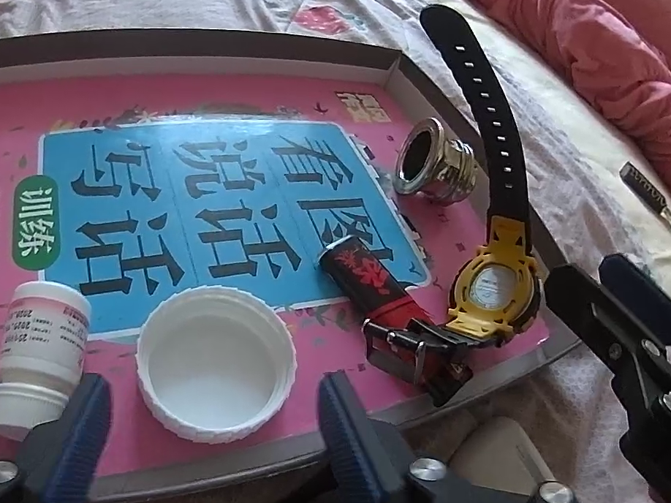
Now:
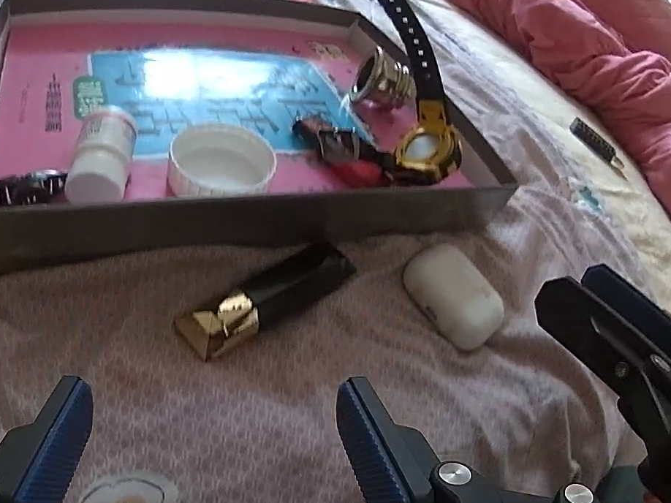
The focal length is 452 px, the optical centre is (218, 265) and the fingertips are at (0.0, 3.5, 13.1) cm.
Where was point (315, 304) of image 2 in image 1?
out of view
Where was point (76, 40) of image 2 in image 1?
[28, 110]
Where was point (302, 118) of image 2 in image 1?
[333, 243]
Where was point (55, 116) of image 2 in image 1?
out of view
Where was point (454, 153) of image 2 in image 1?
[533, 303]
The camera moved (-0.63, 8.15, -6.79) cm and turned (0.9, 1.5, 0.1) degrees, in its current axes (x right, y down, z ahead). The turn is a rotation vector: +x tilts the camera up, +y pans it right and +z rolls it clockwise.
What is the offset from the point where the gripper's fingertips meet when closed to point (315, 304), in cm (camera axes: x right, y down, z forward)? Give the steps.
In image 1: out of view, so can't triangulate
Estimated depth: about 19.6 cm
Right of the camera = (x - centre x) * depth / focal length = (315 - 218) * 19.6 / 452 = 4.2 cm
Down from the camera = (y - centre y) * depth / focal length = (304 - 265) * 19.6 / 452 = 1.7 cm
From the fingertips = (right, down, depth) - fingertips = (4.2, 1.7, 19.6) - (0.0, 3.5, 13.1) = (4.2, -1.8, 6.5) cm
If I closed now, would that point be between the fingertips? no
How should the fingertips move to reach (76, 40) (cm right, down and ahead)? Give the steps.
In image 1: (28, 110)
Lens distortion: too large to triangulate
Estimated depth: about 27.9 cm
Right of the camera: about -10.0 cm
Down from the camera: about -15.9 cm
From the fingertips = (right, down, depth) - fingertips = (-10.0, -15.9, 27.9) - (0.0, 3.5, 13.1) = (-10.0, -19.4, 14.8) cm
If I closed now, would that point be between the fingertips? no
